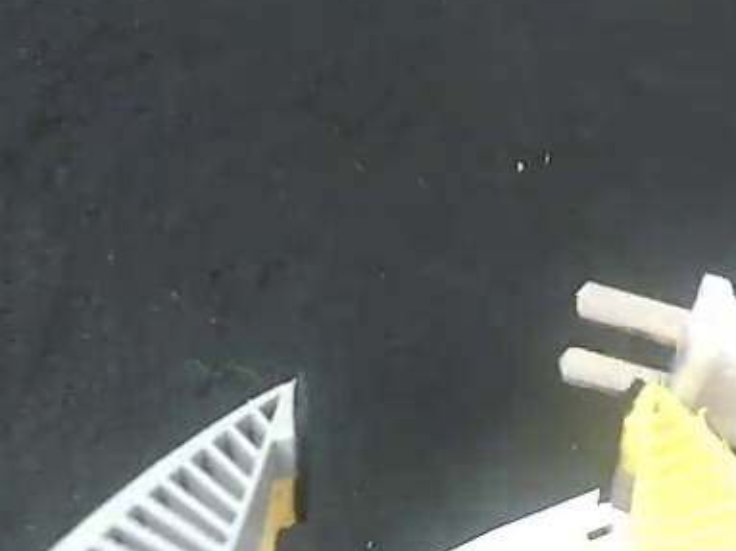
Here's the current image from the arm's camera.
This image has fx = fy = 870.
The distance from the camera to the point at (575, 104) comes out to 0.259 m.
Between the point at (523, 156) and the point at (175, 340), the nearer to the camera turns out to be the point at (175, 340).
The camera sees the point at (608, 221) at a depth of 0.243 m.
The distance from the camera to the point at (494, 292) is 0.229 m.
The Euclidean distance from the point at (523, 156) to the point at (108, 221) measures 0.115 m.
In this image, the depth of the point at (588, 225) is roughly 0.242 m.
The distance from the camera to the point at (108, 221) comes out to 0.223 m.
